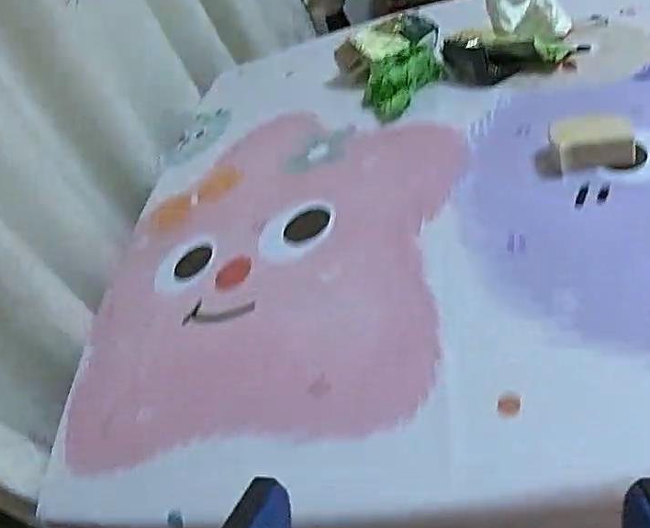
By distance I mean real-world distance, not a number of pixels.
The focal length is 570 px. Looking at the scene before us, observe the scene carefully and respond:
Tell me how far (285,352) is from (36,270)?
0.260 m

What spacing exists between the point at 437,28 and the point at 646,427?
0.487 m

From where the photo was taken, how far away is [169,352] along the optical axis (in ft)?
1.383

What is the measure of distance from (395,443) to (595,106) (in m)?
0.318

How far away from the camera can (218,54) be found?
0.840 meters

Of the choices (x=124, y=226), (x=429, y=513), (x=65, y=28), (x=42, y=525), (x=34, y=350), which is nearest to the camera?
(x=429, y=513)

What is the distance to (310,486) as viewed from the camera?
0.292 m

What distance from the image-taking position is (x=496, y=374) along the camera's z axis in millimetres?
288

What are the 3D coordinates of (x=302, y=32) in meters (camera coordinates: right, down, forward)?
(-0.072, -0.527, 1.214)

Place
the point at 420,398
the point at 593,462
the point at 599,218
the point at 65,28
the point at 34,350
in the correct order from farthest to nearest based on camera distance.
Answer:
the point at 65,28 → the point at 34,350 → the point at 599,218 → the point at 420,398 → the point at 593,462

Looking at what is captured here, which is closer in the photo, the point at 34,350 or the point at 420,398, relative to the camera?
the point at 420,398

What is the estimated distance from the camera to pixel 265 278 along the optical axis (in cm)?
42.8

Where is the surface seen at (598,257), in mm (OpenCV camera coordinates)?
(162, -7, 309)

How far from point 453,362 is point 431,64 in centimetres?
33.3

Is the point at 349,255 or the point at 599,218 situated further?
the point at 349,255

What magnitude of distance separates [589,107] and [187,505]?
420mm

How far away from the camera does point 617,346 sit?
265mm

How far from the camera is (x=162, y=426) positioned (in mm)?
372

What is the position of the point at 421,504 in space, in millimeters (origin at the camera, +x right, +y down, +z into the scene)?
(45, 119, 257)

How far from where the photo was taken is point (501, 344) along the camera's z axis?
0.299 metres

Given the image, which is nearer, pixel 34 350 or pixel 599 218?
pixel 599 218

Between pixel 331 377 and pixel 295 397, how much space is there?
26 mm

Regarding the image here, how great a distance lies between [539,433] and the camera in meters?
0.254
